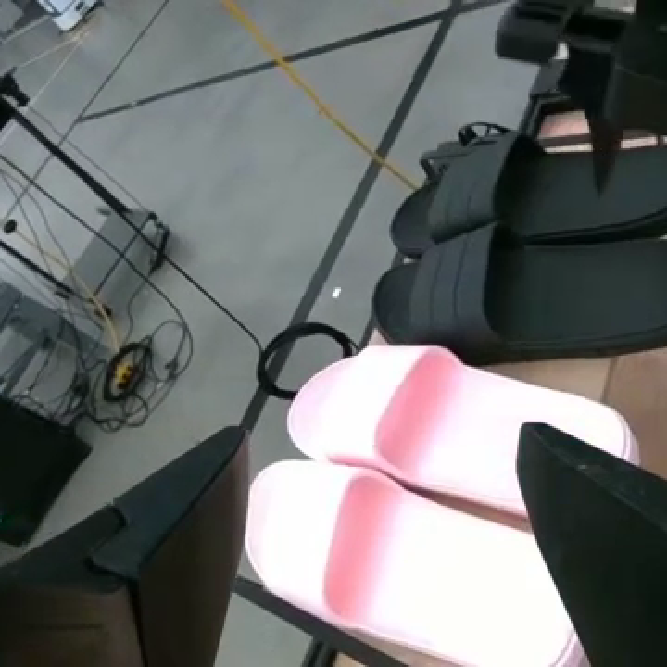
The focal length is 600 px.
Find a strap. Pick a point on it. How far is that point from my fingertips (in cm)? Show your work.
Where the fingertips would meet: at (379, 444), depth ≈ 11.0 cm
Strap: at (464, 206), depth ≈ 47.2 cm
Forward = object depth − fingertip depth = 47.2 − 11.0 = 36.2 cm
Right of the fingertips ≈ 10.0 cm
Down from the fingertips ≈ -12.4 cm
Straight-line distance = √(forward² + right² + down²) = √(36.2² + 10.0² + (-12.4)²) = 39.5 cm
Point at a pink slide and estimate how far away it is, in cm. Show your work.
Position in the image: (402, 414)
Edges: (446, 494), (481, 370)
Apparent span = √((481 − 446)² + (494 − 370)²) = 129 px
Physical span ≈ 8.7 cm
Distance from the camera = focal length × physical span ÷ apparent span = 600 × 8.7 ÷ 129 = 40.5 cm
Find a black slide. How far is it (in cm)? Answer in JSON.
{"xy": [493, 299], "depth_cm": 44.0}
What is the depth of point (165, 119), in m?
3.779
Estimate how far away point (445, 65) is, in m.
2.422
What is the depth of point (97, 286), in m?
2.924
